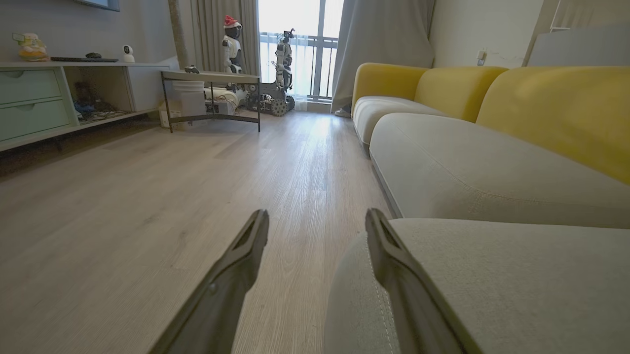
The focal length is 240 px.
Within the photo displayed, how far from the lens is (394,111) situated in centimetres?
160.5

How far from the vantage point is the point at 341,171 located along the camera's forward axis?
1.470 meters

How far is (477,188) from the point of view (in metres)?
0.546

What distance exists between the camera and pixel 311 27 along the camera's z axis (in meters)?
3.356

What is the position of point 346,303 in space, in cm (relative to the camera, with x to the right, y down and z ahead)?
(4.0, 16.1, 31.3)

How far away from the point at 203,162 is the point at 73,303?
975 mm

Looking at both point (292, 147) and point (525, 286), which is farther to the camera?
point (292, 147)

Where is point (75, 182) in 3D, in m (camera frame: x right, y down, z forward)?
(-1.123, 0.027, 1.123)

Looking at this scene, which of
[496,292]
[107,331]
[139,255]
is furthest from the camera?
[139,255]

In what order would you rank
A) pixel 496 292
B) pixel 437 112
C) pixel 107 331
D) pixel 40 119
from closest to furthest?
pixel 496 292, pixel 107 331, pixel 40 119, pixel 437 112

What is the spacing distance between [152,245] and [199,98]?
1.730 meters

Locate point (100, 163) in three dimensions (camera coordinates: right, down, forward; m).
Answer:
(-1.188, -0.072, 1.338)

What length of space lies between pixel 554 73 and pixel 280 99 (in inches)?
101.96

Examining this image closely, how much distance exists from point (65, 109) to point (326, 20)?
10.151 ft

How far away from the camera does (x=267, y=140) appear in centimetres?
198.8

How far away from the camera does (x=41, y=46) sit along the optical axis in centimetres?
131.6

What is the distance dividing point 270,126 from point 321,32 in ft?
6.071

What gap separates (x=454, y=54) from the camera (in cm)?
243.8

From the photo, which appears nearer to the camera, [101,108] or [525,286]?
[525,286]

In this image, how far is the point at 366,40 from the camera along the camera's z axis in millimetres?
3059

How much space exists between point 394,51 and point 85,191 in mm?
3249

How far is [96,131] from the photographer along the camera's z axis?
1.887 metres

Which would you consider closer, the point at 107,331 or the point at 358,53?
the point at 107,331
